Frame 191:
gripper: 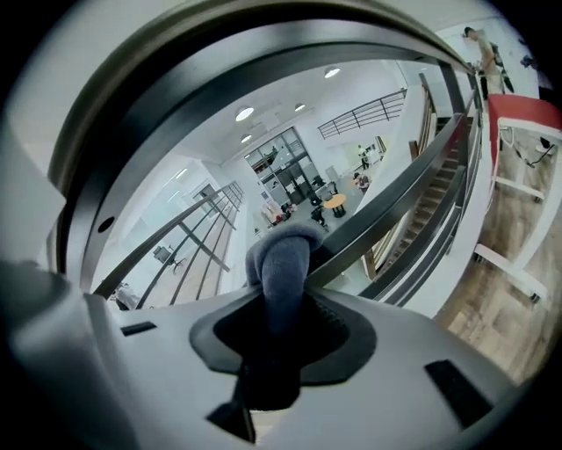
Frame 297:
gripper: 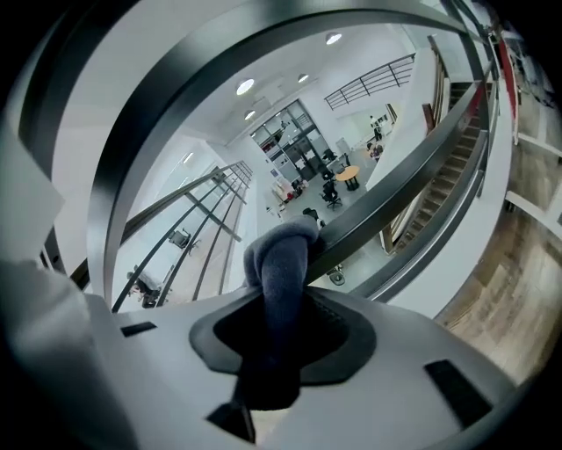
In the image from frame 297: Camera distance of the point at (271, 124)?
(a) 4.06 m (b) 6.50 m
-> (b) 6.50 m
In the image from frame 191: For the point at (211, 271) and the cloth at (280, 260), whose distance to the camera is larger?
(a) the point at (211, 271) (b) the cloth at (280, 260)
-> (a) the point at (211, 271)
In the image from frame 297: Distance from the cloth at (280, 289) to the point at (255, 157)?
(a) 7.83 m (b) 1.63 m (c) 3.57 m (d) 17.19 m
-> (a) 7.83 m
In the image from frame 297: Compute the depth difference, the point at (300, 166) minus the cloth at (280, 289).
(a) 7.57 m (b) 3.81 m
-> (a) 7.57 m
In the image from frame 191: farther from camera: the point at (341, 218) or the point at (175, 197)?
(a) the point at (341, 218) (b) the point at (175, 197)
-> (a) the point at (341, 218)
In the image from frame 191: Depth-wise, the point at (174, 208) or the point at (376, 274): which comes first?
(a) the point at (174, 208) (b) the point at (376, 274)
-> (b) the point at (376, 274)
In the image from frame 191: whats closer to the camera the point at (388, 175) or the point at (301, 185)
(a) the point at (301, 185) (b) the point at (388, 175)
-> (b) the point at (388, 175)
